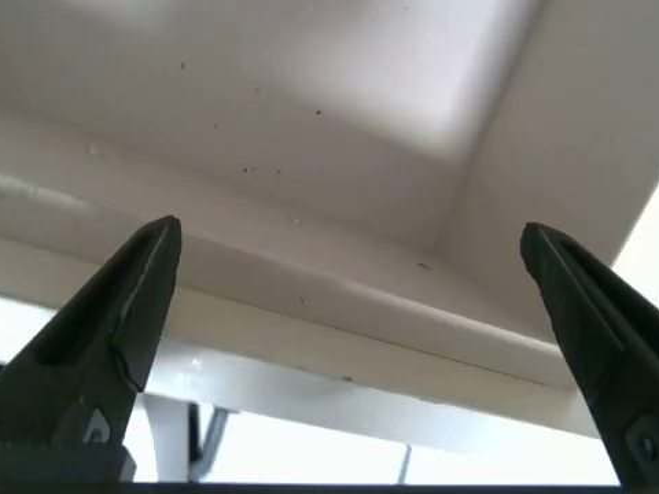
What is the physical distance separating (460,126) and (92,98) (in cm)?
21.5

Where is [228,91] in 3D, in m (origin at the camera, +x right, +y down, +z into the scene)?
(-0.057, -0.089, 0.254)

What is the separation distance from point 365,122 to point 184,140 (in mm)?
108

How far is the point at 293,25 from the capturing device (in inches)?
9.91

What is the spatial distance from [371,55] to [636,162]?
152 mm

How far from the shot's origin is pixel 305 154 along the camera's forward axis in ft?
0.90

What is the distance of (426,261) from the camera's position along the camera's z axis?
0.26 metres

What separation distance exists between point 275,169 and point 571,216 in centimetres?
16.0

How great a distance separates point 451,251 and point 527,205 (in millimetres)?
62

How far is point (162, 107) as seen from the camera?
24.8 centimetres

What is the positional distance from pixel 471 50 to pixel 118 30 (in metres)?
0.20

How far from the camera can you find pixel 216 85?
0.827 ft

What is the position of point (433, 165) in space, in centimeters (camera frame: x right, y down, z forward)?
(6.6, -5.2, 29.0)

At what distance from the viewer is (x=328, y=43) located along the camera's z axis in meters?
0.26

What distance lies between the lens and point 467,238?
268mm

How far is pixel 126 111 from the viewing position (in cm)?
24.4

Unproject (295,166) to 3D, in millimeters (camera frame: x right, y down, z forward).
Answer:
(-21, -49, 274)

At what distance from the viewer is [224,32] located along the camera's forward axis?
24.5cm

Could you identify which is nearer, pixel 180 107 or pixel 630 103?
pixel 630 103

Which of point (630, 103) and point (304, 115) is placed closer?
point (630, 103)

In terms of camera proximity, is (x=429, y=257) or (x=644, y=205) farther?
(x=429, y=257)
